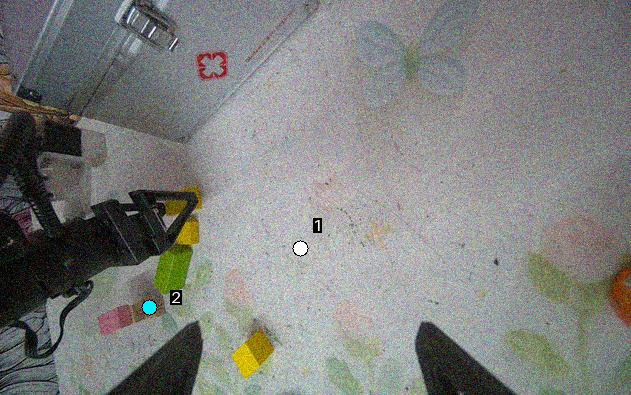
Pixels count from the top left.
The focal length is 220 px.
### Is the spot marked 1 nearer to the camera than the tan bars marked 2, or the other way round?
the spot marked 1

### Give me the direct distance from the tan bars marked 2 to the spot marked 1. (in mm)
276 mm

